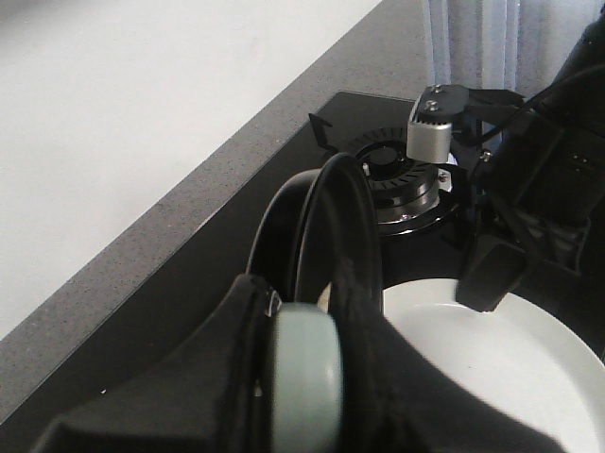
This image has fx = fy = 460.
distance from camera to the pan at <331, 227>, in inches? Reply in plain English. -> The pan at <331, 227> sits 9.3 inches from the camera.
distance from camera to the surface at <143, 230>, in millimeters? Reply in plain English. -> The distance between the lens and the surface at <143, 230> is 603 millimeters.
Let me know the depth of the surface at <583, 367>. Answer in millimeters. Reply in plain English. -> From the viewpoint of this photo, the surface at <583, 367> is 293 millimeters away.
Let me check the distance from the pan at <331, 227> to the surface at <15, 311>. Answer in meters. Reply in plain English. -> Taking depth into account, the pan at <331, 227> and the surface at <15, 311> are 0.443 meters apart.
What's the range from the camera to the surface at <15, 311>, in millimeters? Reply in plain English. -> Seen from the camera, the surface at <15, 311> lies at a depth of 513 millimeters.
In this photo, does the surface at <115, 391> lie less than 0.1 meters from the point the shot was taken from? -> Yes.
